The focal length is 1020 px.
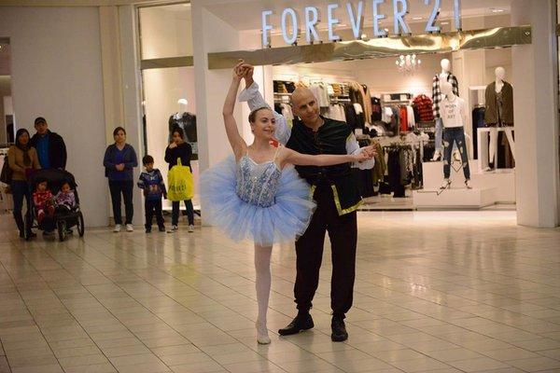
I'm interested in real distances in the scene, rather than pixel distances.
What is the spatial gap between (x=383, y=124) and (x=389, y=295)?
44.7ft

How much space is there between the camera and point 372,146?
6258 mm

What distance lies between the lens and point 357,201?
646cm

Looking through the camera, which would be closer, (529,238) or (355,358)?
(355,358)

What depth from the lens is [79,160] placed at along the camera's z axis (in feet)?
52.6

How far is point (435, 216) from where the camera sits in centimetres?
1524

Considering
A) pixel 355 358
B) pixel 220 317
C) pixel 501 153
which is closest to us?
pixel 355 358

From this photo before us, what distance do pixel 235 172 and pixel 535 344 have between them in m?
2.07

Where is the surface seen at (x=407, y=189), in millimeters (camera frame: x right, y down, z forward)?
(2655, 68, 21344)

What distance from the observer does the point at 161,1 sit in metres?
15.5

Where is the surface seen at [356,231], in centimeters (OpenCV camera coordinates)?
(48, 29, 647)

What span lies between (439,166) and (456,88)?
1.36 meters

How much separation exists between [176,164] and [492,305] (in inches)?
313

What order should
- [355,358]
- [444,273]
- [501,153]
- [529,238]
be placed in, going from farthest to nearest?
[501,153] > [529,238] > [444,273] > [355,358]

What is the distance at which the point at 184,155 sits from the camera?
47.8 ft

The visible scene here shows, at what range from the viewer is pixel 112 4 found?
1580 cm

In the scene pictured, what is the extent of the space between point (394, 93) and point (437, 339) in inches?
652

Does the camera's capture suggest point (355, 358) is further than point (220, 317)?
No

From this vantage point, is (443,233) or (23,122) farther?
(23,122)

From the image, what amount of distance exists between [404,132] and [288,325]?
48.9ft

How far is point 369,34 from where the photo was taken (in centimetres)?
1489

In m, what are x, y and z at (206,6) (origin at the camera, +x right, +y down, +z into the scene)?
(-1.04, -2.57, 14.58)

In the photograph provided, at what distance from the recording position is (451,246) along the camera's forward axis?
1126 cm
